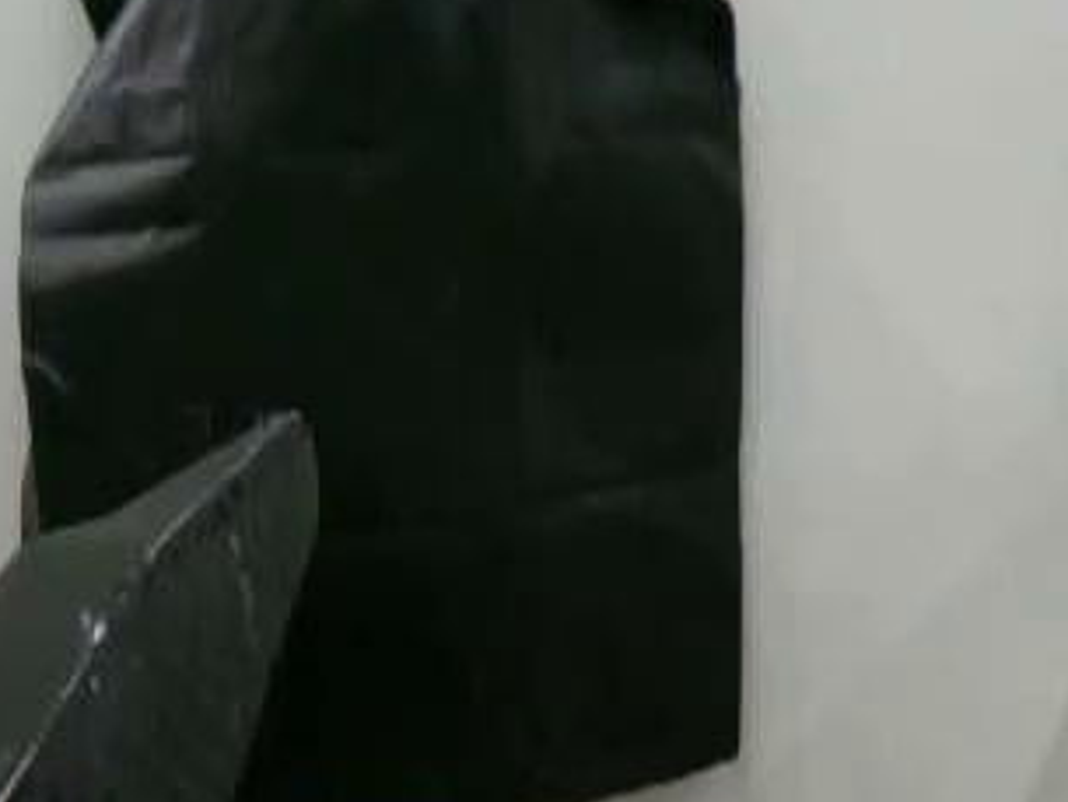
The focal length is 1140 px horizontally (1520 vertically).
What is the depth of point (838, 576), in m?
0.593
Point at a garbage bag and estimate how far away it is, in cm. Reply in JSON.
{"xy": [327, 89], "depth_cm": 46.1}
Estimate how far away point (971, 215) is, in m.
0.553
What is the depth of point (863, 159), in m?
0.545
